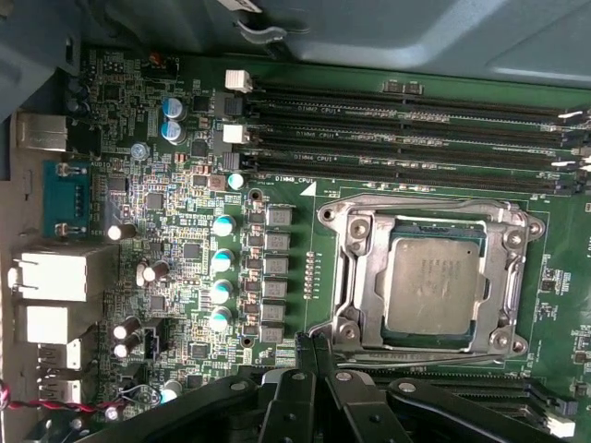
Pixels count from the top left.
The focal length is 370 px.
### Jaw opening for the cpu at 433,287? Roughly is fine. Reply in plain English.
Somewhere near 0.04 m.

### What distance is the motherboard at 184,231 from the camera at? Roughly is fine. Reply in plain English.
The motherboard at 184,231 sits about 0.16 m away.

